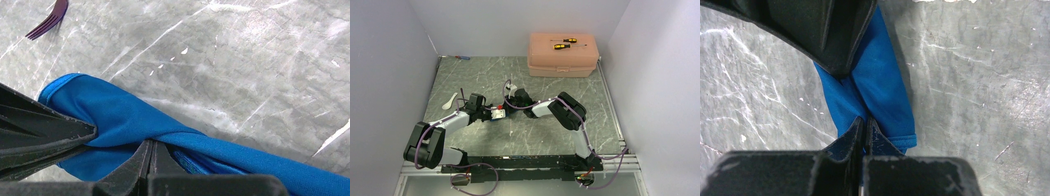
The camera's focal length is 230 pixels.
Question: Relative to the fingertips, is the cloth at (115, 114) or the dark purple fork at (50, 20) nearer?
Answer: cloth

